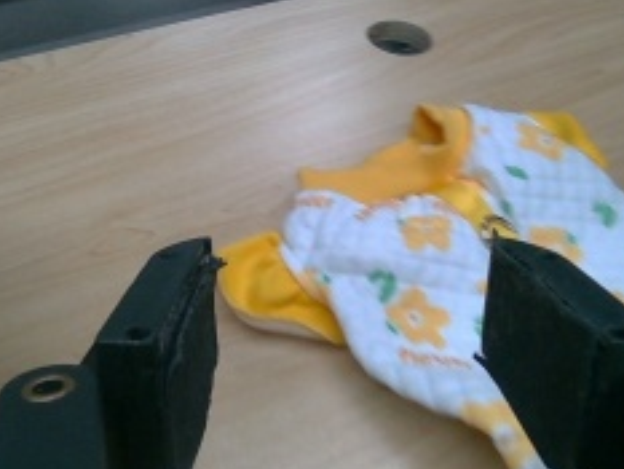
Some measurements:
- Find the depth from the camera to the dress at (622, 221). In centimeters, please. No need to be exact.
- Approximately 30 cm.
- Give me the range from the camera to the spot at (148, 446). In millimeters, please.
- Approximately 70 mm.
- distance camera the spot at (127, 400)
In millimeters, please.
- Approximately 69 mm.
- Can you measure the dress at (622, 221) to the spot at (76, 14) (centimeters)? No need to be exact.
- Approximately 146 cm.
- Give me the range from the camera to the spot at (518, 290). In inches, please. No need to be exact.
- Approximately 4 in.
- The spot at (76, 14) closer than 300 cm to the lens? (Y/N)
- Y.
